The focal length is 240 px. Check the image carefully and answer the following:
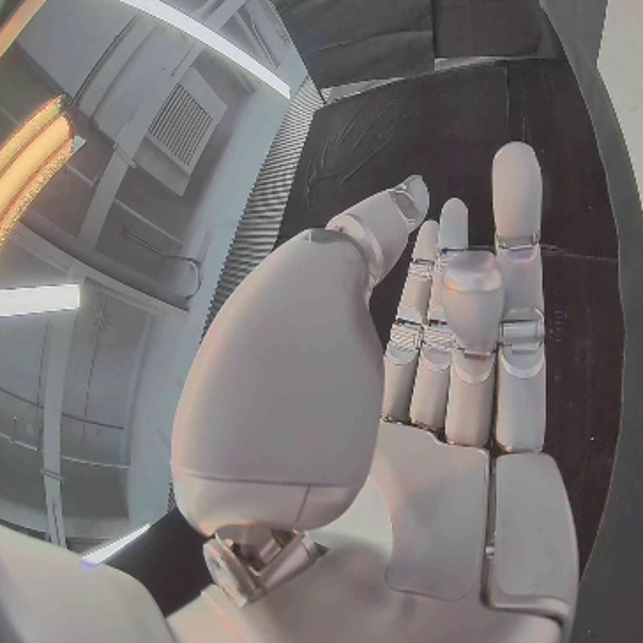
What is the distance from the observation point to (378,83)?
1026 millimetres

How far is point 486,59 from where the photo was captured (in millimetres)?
718

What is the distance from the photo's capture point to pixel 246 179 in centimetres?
152.8

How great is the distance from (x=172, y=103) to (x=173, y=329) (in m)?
1.32

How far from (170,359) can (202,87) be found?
1680 millimetres

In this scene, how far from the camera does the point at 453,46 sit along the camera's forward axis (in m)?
0.76

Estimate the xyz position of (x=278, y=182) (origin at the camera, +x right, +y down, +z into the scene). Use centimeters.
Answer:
(-26.5, -62.6, 127.8)

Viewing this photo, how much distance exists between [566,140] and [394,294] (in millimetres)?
845

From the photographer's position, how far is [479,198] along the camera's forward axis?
65.4cm

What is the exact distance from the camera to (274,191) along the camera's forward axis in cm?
127.1

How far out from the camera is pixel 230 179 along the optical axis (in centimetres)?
161.8

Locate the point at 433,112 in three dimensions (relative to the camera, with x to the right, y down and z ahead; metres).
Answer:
(0.471, -0.733, 0.800)

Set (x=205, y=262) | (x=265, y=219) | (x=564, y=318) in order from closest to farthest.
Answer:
(x=564, y=318) → (x=265, y=219) → (x=205, y=262)

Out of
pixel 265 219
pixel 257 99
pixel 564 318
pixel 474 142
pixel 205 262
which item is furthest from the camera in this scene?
pixel 257 99

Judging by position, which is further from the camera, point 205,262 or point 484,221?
point 205,262

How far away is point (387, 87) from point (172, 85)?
4.631 ft

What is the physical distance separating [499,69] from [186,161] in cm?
210.1

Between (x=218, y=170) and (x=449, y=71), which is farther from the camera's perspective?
(x=218, y=170)

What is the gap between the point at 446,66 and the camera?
2.736 ft

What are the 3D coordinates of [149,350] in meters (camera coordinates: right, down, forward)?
(-1.288, 0.205, 1.579)

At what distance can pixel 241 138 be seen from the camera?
1722mm

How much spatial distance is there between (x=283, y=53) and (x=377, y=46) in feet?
6.16

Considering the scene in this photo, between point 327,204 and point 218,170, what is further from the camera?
point 218,170
